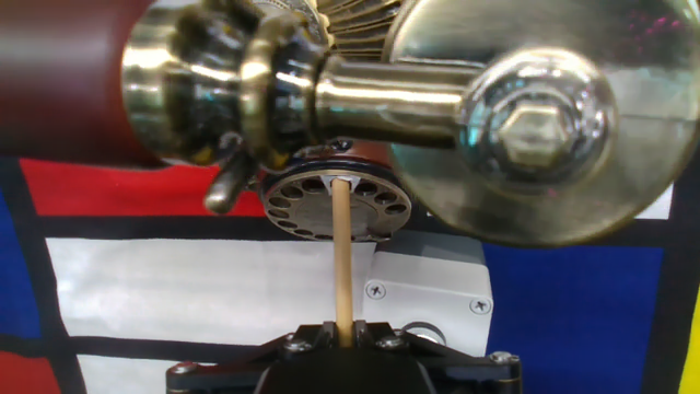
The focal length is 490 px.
### What distance separates the spot at pixel x=42, y=281 from the spot at pixel x=471, y=262, in cm? A rough figure will do.
approx. 37 centimeters

### What distance separates the spot at pixel x=677, y=254 from the spot at pixel x=101, y=207, in cm? A rough figure will do.
approx. 43 centimeters

### What distance separates the spot at pixel x=312, y=129 from the spot at pixel x=674, y=362, in cm? A rough figure will do.
approx. 40 centimeters

### Find the distance between the spot at pixel x=312, y=129 and the camera. (in cm) A rough figure will do.
approx. 8 centimeters

